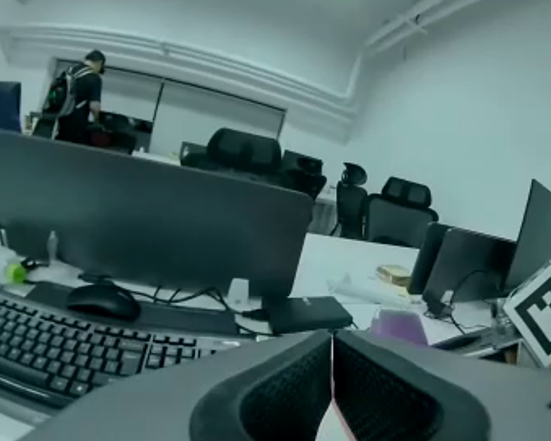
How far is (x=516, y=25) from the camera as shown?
3.235 ft

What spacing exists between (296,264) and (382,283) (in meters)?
0.349

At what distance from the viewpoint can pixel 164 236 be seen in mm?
462

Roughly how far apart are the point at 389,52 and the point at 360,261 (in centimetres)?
325.1

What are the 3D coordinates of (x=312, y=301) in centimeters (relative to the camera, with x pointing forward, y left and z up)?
(53.5, -8.0, -18.4)

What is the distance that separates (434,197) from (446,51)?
5.101ft

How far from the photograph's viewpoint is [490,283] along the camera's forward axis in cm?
65.2

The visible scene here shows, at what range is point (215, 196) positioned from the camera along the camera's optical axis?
45.5 cm

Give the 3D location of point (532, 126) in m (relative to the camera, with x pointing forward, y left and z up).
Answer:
(0.970, -1.608, 0.615)

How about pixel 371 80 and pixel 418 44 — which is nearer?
pixel 418 44

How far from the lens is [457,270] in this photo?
603 mm

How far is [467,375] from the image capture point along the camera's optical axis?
0.055 meters

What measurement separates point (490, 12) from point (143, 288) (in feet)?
9.654

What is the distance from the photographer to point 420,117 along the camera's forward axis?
2075 millimetres

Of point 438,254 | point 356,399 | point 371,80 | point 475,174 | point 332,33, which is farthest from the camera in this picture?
point 371,80

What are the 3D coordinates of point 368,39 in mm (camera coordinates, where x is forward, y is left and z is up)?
(2604, -1113, 2396)

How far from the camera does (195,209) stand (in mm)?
456

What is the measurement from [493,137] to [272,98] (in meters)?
2.783

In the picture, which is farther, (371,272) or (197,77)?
(197,77)

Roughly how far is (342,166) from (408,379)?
379.7 centimetres

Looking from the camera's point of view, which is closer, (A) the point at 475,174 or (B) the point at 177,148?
(A) the point at 475,174

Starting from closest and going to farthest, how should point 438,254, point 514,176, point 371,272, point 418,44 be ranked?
1. point 438,254
2. point 371,272
3. point 514,176
4. point 418,44

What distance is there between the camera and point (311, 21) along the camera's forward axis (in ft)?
8.592
